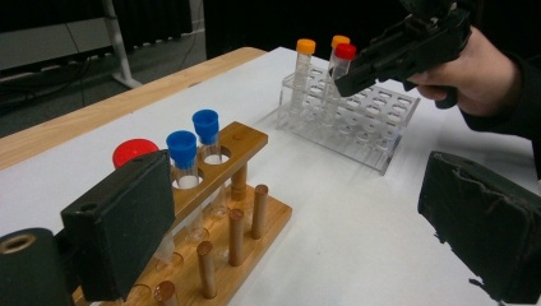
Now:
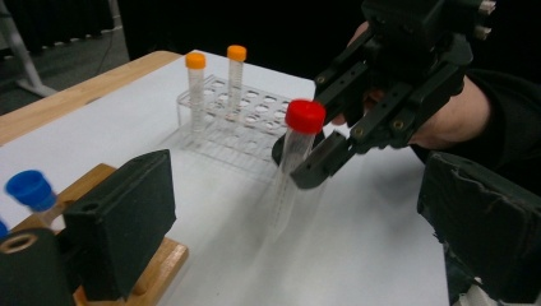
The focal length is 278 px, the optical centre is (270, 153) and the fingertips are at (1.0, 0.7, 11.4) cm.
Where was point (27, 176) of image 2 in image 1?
[201, 116]
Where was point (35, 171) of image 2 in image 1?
[209, 112]
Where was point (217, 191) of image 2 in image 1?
[311, 167]
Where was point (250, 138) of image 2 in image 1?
[347, 122]
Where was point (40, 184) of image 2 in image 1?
[214, 121]
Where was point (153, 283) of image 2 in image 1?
[266, 231]
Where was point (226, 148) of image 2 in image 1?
[319, 131]
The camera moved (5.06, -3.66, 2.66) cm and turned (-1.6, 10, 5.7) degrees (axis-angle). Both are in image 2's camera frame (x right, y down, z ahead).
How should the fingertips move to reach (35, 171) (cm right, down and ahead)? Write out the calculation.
Match in image 1: (209, 112)
Lens distortion: small
Without the rotation = (209, 112) rotated by (1.6, -10, -5.7) degrees = (151, 111)
Parallax in x = 151 − 35 = 116 px
Pixels from centre = 151 − 270 = -119 px
Depth = (focal length × move right − pixels from centre × move ahead) ÷ parallax = (278 × 5.06 − (-119) × 2.66) ÷ 116 = (1406.68 − (-316.54)) ÷ 116 = 1723.22 ÷ 116 = 14.9 cm
Right of the camera ≈ -12.8 cm
Down from the camera ≈ 1.0 cm
Offset = (right, down, depth) − fingertips = (-12.8, 1.0, 14.9) − (1.0, 0.7, 11.4) = (-13.8, 0.3, 3.5) cm
If I closed now, would that point be between the fingertips? no
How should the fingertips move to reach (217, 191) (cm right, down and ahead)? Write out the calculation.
Match in image 1: (311, 167)
Lens distortion: small
Without the rotation = (311, 167) rotated by (1.6, -10, -5.7) degrees = (263, 157)
Parallax in x = 263 − 217 = 46 px
Pixels from centre = 263 − 270 = -7 px
Depth = (focal length × move right − pixels from centre × move ahead) ÷ parallax = (278 × 5.06 − (-7) × 2.66) ÷ 46 = (1406.68 − (-18.62)) ÷ 46 = 1425.3 ÷ 46 = 31.0 cm
Right of the camera = (x − centre x) × depth ÷ focal length = (217 − 270) × 31.0 ÷ 278 = -5.9 cm
Down from the camera = (y − centre y) × depth ÷ focal length = (191 − 153) × 31.0 ÷ 278 = 4.2 cm
Offset = (right, down, depth) − fingertips = (-5.9, 4.2, 31.0) − (1.0, 0.7, 11.4) = (-6.9, 3.5, 19.6) cm
If I closed now, would that point be between the fingertips? no
